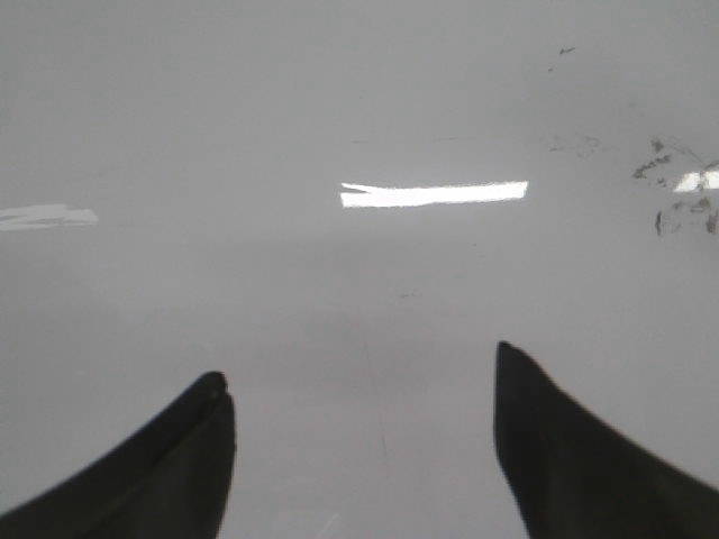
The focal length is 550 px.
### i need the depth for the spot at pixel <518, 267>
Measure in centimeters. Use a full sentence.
In this image, the depth of the spot at pixel <518, 267> is roughly 35.1 centimeters.

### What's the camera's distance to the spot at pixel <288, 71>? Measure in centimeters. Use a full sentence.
The camera is separated from the spot at pixel <288, 71> by 35.2 centimeters.

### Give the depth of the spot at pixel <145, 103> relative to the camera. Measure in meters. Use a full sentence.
The distance between the lens and the spot at pixel <145, 103> is 0.359 meters.

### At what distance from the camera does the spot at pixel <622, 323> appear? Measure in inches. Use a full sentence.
The spot at pixel <622, 323> has a depth from the camera of 13.8 inches.

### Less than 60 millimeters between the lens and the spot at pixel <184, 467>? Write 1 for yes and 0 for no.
0

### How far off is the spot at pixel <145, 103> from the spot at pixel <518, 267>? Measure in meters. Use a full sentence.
The spot at pixel <145, 103> lies at a distance from the spot at pixel <518, 267> of about 0.261 meters.

